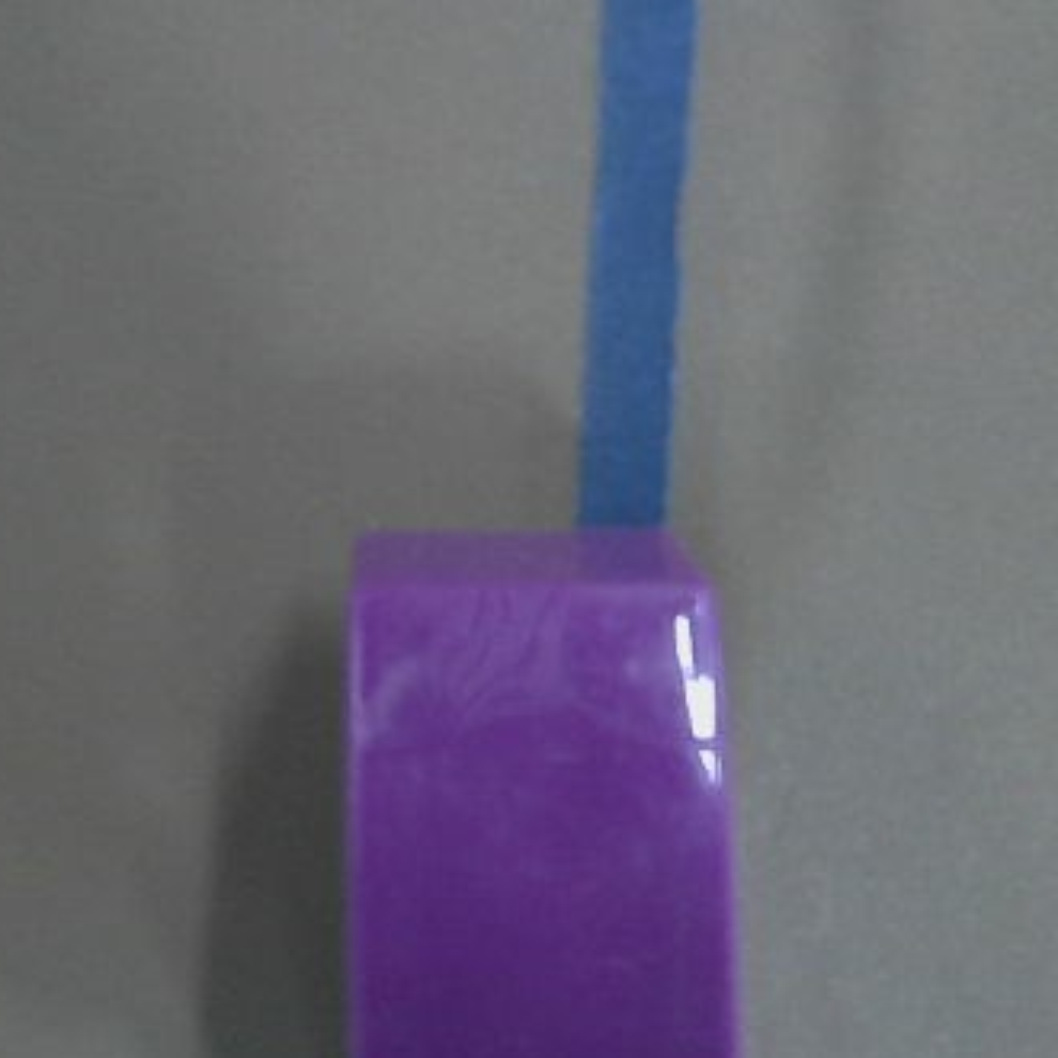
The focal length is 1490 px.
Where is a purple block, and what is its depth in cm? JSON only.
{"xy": [533, 738], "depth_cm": 12.2}
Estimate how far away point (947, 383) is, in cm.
16.0
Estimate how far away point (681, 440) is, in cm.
16.0
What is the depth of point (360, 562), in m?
0.132
